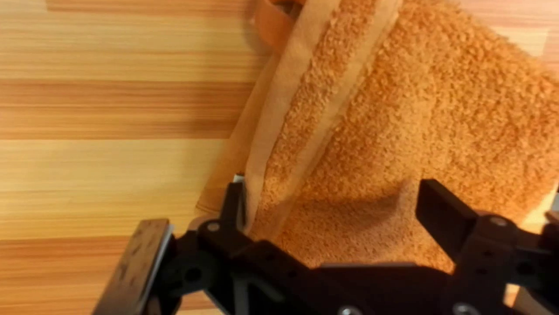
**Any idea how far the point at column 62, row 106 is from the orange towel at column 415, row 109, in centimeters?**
Best guess: 17.0 centimeters.

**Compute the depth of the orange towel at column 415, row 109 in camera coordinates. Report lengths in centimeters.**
It's roughly 15.1 centimeters from the lens.

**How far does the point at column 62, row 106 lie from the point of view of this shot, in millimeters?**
Looks like 157 millimeters.

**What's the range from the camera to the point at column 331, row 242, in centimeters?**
Looks like 17.1 centimeters.

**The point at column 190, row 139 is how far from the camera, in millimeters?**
About 169 millimeters.

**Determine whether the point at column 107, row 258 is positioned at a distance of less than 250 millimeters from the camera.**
yes

